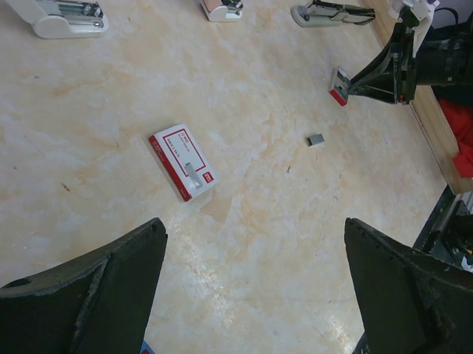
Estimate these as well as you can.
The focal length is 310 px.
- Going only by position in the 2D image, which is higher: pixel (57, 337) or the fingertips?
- the fingertips
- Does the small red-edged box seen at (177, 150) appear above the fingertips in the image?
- yes
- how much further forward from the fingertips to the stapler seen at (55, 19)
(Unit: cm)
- 17.4 centimeters
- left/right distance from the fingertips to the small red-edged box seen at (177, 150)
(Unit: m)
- left 0.074 meters
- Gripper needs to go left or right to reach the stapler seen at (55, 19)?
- left
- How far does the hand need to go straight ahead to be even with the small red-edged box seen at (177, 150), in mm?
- 129 millimeters
